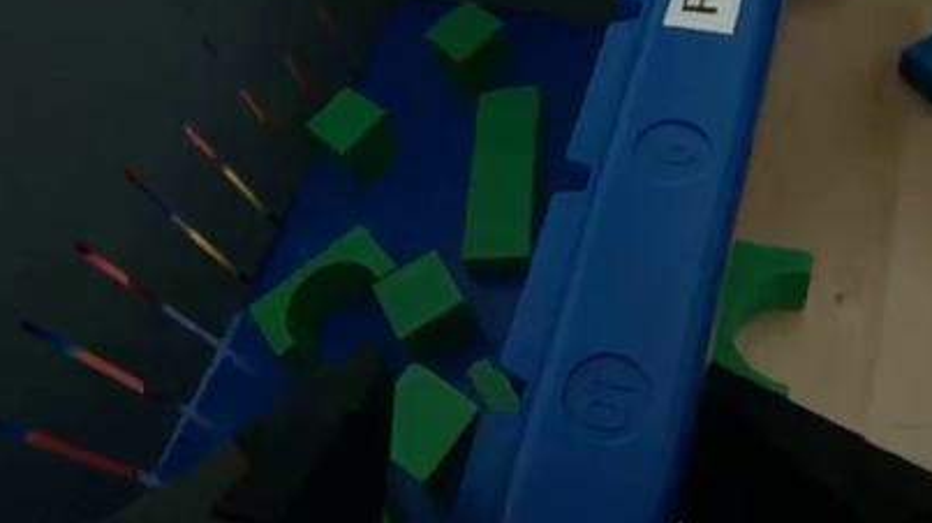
Is the gripper currently to the right of the grey divider at 33,75, so that it must move left? Answer: yes
From the gripper's perspective, how far above or below its aim is the grey divider at 33,75? Roughly is fine. Spell it out. Answer: up by one inch
What's the forward offset of the long green block at 507,133 from the fingertips along the tool axis? Roughly is fine. Spell it out. Answer: nine inches
Gripper aimed at the narrow green block at 352,130, within 1.4 inches? Answer: no
After going 12 inches forward, am I still short of the narrow green block at 352,130? Answer: no
would 10 inches of forward travel leave the gripper short of the grey divider at 33,75 Answer: no
